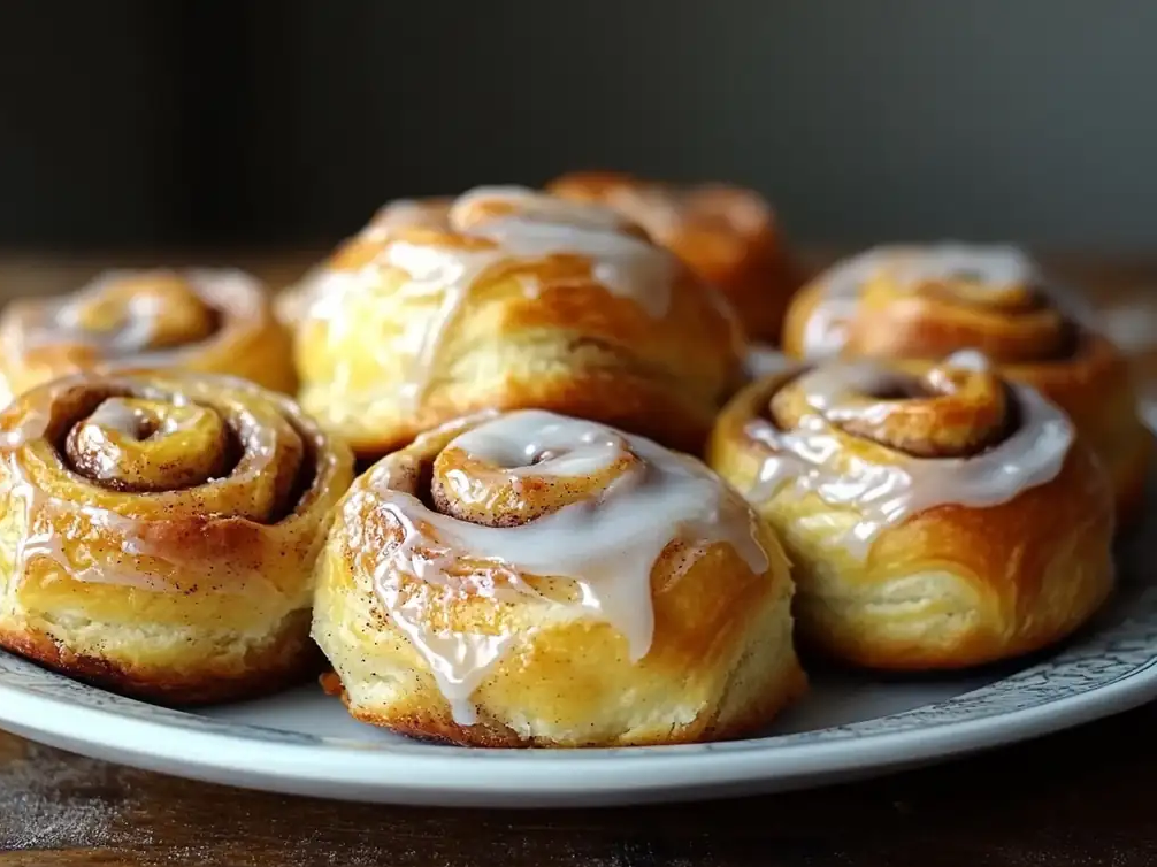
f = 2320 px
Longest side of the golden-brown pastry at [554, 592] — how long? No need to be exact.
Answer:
About 81 millimetres
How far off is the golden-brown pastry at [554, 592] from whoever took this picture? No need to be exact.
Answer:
About 391 millimetres
